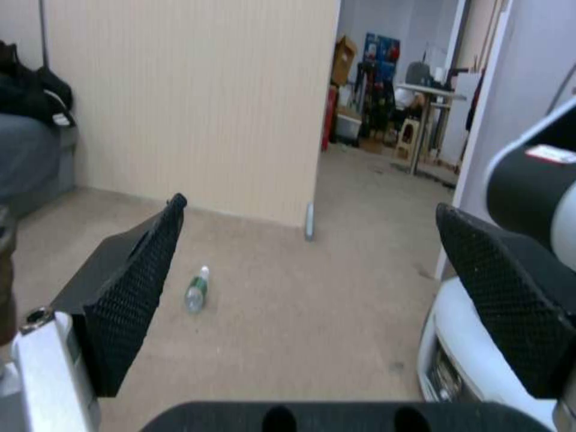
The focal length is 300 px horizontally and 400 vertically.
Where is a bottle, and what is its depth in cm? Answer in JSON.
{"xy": [197, 290], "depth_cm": 89.1}
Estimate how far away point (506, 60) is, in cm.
112.3
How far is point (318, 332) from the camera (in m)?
0.916
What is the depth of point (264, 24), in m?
1.335
